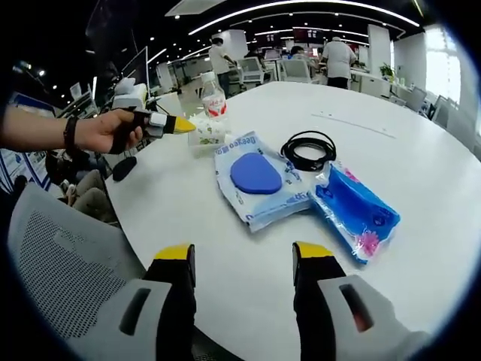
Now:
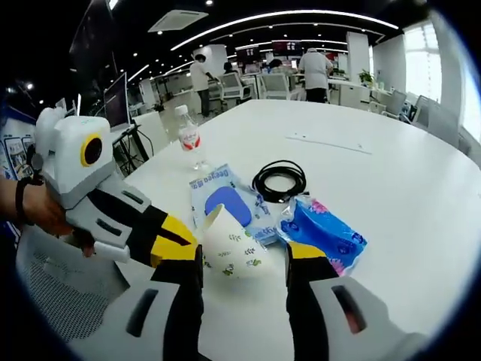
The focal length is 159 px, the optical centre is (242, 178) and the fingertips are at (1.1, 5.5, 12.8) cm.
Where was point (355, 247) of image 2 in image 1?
[392, 217]
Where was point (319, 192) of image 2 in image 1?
[349, 165]
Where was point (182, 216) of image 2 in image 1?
[204, 180]
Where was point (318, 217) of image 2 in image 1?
[353, 185]
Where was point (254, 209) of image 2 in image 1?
[284, 175]
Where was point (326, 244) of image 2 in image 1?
[361, 214]
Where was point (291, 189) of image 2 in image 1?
[322, 158]
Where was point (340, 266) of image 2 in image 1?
[375, 239]
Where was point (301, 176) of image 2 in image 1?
[330, 148]
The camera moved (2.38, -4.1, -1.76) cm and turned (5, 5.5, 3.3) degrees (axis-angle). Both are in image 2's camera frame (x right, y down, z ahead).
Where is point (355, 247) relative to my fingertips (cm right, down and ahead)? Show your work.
Same point in image 1: (392, 217)
Lens distortion: too large to triangulate
Depth by eye: about 15.1 cm
Right of the camera: about 14.4 cm
Down from the camera: about 8.9 cm
From the fingertips = (right, down, depth) - fingertips = (14.4, 8.9, 15.1) - (1.1, 5.5, 12.8) = (13.3, 3.4, 2.3) cm
Between the fingers? no
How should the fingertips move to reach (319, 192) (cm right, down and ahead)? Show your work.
Same point in image 1: (349, 165)
Lens distortion: too large to triangulate
Depth by eye: about 29.3 cm
Right of the camera: about 15.3 cm
Down from the camera: about 2.8 cm
From the fingertips = (right, down, depth) - fingertips = (15.3, 2.8, 29.3) - (1.1, 5.5, 12.8) = (14.2, -2.7, 16.5) cm
Between the fingers? no
